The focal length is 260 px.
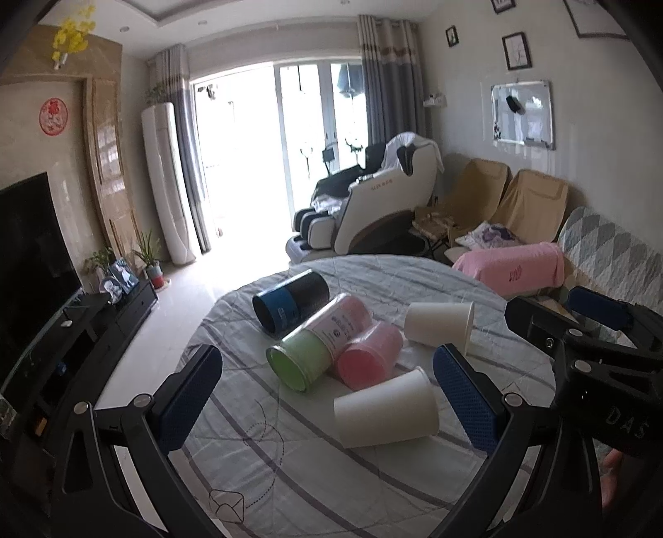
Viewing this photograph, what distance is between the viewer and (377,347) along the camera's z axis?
0.848 feet

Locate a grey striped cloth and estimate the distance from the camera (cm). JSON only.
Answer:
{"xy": [290, 464], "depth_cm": 19.5}

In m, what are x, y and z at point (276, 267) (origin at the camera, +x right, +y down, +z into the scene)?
(-0.432, -0.040, 2.198)

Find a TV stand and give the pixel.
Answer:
[83,331]

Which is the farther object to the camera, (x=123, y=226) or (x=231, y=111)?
(x=231, y=111)

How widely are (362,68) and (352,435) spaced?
2.968 metres

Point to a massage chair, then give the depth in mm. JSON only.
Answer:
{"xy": [373, 207], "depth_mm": 1788}

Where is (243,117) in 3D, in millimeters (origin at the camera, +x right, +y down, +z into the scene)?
(-981, -1846, 2526)

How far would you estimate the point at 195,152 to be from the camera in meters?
2.288

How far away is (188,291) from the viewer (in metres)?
1.943

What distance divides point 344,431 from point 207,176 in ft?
10.769

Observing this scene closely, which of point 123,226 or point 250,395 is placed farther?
point 123,226

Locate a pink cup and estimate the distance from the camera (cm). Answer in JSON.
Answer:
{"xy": [369, 360], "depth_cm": 25.5}

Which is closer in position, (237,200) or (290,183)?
(290,183)

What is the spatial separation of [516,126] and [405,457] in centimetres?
187.7

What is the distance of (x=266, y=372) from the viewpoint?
0.309 m

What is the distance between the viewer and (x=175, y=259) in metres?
2.428

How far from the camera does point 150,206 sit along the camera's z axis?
7.191ft

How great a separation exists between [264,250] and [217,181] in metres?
1.225

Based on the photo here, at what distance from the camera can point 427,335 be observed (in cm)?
30.3

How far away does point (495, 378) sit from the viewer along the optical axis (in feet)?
0.813
